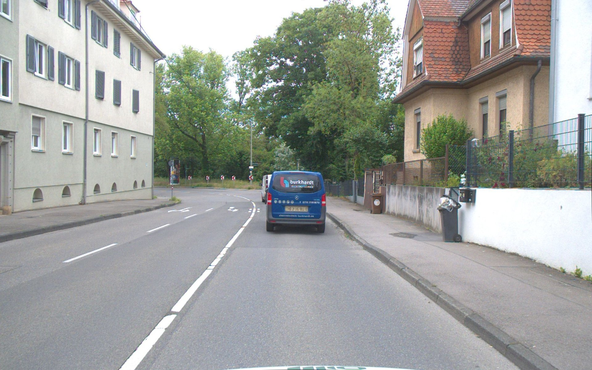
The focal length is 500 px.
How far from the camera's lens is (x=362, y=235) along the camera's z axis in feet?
45.8

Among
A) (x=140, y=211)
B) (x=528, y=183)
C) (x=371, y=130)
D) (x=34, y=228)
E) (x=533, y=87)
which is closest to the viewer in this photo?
(x=528, y=183)

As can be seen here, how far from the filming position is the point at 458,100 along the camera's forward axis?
19954 mm

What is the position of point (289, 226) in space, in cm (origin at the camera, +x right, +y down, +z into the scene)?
(-33, 127, 1483)

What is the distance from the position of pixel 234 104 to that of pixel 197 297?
242 feet

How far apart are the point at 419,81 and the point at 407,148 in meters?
3.94

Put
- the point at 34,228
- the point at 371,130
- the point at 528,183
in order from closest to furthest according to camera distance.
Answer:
the point at 528,183, the point at 34,228, the point at 371,130

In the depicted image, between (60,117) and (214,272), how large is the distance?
18.0 metres

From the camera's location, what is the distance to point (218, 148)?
7317 centimetres

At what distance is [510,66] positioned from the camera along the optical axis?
15847 mm

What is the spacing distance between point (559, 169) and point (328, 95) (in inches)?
969

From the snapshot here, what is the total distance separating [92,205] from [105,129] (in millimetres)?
5601

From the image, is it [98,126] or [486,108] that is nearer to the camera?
[486,108]

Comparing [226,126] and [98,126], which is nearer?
[98,126]

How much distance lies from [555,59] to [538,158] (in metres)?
2.07

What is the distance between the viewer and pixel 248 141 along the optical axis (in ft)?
232

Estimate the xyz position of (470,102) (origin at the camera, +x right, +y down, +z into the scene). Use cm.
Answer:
(676, -303, 1988)

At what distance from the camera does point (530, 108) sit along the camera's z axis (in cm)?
1539

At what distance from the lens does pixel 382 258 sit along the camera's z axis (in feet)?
33.4

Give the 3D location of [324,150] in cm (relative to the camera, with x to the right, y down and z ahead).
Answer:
(229, -288, 4738)

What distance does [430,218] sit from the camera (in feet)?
51.9

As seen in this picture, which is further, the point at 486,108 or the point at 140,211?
the point at 140,211

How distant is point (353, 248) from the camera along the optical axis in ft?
39.1
